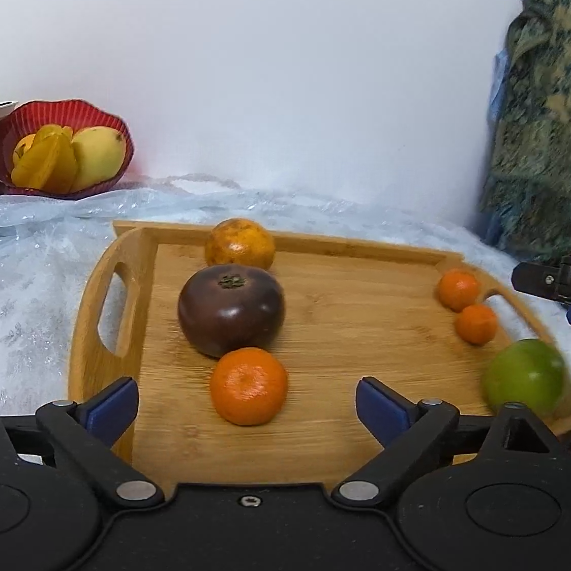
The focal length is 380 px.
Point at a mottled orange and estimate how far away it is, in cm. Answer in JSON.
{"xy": [239, 243], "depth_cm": 28.0}
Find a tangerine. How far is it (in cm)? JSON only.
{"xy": [248, 386], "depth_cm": 18.5}
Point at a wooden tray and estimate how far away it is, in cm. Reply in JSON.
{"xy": [354, 335], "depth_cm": 27.6}
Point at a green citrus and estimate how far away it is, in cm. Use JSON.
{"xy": [524, 376], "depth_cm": 19.2}
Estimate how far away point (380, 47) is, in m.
0.558
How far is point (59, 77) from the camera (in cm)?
52.9
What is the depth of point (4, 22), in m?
0.445
